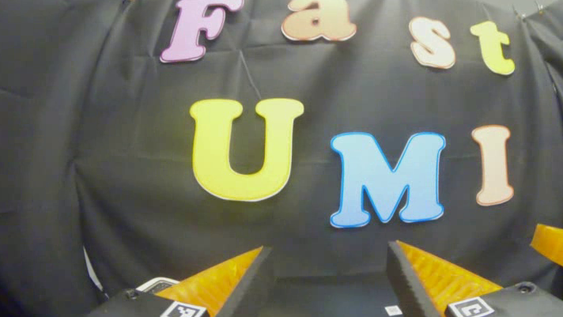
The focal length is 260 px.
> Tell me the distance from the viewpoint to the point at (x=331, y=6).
0.747 metres
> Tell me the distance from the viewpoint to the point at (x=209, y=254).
0.743 metres
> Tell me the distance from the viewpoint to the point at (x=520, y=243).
0.599 metres
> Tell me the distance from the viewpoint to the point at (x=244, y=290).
0.103 metres
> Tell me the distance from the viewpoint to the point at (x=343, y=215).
0.701 metres
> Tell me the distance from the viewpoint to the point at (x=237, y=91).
0.754 metres
